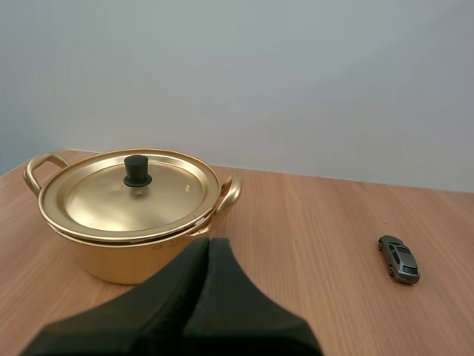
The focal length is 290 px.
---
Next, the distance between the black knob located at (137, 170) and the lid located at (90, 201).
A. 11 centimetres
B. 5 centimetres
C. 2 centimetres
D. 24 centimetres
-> B. 5 centimetres
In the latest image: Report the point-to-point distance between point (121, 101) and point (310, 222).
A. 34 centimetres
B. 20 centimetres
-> A. 34 centimetres
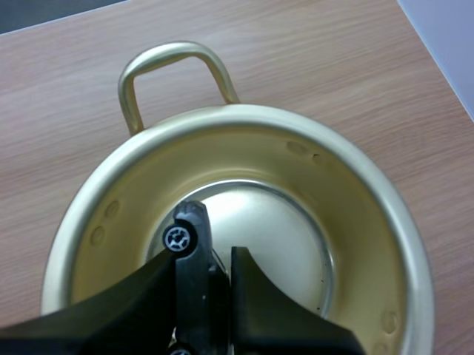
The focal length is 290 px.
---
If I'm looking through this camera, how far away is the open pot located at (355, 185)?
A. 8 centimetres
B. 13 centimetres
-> B. 13 centimetres
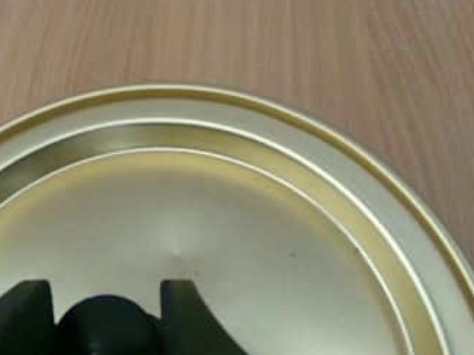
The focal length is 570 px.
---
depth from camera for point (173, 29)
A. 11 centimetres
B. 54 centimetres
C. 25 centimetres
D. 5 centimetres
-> C. 25 centimetres
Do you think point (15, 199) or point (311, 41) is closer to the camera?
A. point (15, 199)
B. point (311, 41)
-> A. point (15, 199)
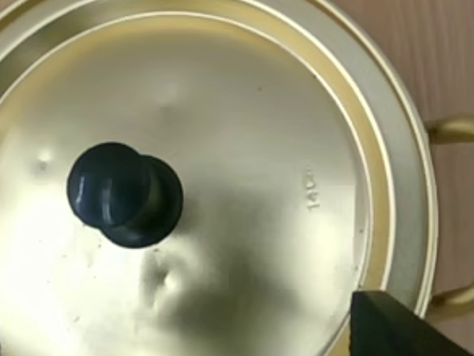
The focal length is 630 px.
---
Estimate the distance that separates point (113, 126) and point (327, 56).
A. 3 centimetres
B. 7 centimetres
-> B. 7 centimetres
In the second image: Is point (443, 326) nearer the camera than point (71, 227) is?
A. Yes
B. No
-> B. No
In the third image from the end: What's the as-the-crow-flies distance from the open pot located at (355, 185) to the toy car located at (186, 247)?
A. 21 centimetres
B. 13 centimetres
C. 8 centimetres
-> C. 8 centimetres
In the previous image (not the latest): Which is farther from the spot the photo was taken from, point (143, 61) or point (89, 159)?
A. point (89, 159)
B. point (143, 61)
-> B. point (143, 61)
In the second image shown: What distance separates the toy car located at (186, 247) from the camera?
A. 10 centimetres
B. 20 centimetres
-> A. 10 centimetres
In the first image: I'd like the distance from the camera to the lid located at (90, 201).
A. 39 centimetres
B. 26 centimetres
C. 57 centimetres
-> B. 26 centimetres
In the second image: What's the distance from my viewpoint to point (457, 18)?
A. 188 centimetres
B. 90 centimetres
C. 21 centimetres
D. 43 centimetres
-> C. 21 centimetres
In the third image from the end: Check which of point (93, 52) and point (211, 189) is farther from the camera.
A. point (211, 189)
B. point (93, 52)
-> B. point (93, 52)
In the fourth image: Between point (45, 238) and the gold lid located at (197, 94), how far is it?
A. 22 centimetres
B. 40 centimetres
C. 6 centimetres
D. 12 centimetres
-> C. 6 centimetres
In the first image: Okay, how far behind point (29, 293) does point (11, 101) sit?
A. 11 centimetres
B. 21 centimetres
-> B. 21 centimetres
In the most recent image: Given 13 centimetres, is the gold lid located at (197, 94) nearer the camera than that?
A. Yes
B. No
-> B. No
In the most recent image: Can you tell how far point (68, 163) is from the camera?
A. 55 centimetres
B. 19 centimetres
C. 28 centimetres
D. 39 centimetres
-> B. 19 centimetres
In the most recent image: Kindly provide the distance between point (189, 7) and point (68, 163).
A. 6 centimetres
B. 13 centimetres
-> A. 6 centimetres
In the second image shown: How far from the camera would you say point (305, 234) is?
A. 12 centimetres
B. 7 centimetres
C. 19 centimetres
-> C. 19 centimetres
